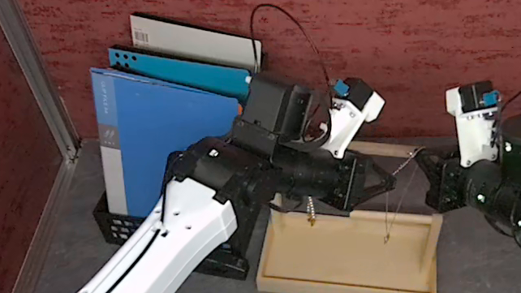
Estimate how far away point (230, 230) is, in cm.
55.6
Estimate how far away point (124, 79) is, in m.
0.907
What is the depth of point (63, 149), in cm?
124.7
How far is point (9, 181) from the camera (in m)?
1.047
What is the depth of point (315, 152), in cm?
66.0
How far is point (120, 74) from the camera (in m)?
0.919
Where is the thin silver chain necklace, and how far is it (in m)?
(389, 218), 0.934 m
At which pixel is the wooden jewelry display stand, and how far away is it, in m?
(388, 258), 1.045 m
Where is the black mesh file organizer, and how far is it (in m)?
(228, 260), 1.025 m
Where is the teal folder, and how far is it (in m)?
(232, 81), 0.934 m
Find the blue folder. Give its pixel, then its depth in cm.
(137, 116), 90.1 cm
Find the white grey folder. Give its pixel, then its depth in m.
(171, 38), 1.008 m
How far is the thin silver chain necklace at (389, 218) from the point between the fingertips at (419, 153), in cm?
19.3
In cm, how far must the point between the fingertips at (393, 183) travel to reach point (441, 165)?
9.5
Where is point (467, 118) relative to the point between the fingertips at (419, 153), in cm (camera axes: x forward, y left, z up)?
-9.8, -3.8, 3.2
